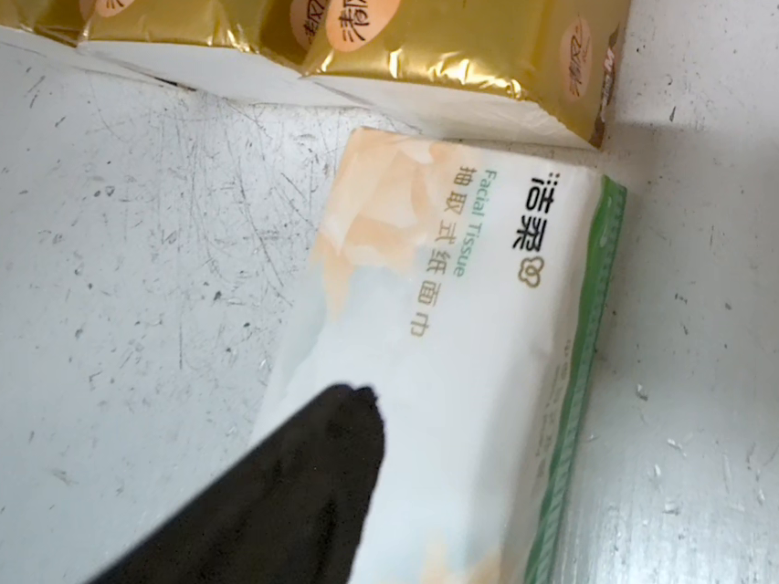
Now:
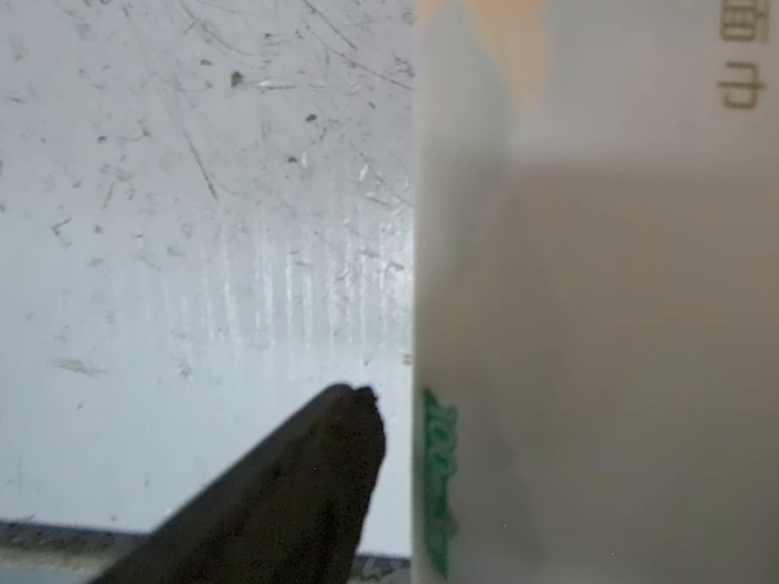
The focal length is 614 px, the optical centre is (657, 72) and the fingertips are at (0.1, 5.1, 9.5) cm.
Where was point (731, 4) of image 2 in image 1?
[425, 285]
